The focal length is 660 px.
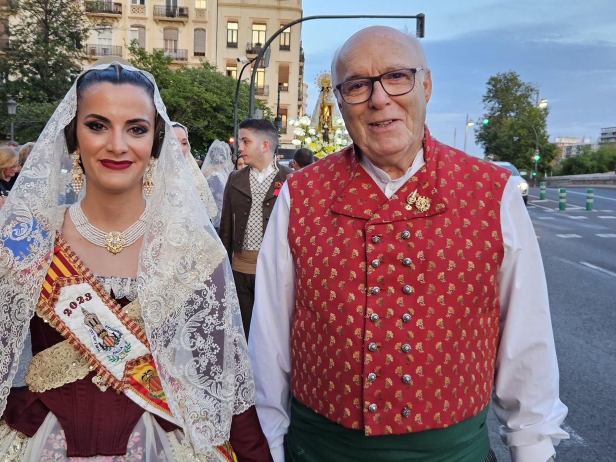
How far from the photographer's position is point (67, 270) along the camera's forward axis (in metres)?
2.06

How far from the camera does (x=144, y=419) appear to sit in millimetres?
2062

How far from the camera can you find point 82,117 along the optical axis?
2.09 m

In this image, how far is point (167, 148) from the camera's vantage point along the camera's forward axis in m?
2.27

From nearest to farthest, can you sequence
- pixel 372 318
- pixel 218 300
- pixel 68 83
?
pixel 372 318 → pixel 218 300 → pixel 68 83

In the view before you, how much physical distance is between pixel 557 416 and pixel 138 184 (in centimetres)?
152

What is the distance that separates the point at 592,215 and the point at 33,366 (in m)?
22.7

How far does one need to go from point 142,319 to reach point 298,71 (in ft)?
180

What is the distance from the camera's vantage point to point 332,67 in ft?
7.02

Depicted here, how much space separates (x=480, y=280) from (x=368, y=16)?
16.5 meters

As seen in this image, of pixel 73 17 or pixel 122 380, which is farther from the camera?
pixel 73 17

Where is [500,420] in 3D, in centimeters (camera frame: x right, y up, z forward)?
(62, -61, 216)

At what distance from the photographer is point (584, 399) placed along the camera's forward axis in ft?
16.7

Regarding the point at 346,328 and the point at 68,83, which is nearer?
the point at 346,328

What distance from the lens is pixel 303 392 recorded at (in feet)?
6.71

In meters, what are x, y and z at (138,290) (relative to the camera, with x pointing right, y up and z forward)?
(-0.54, -0.19, 2.08)

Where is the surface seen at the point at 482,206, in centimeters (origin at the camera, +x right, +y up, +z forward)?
(51, 7, 195)

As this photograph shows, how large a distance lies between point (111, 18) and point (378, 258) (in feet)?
171

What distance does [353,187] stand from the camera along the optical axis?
204 centimetres

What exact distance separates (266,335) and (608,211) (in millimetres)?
24252

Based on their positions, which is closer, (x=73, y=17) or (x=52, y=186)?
(x=52, y=186)

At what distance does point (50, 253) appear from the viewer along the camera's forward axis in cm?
206

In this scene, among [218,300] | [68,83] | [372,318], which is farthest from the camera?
[68,83]
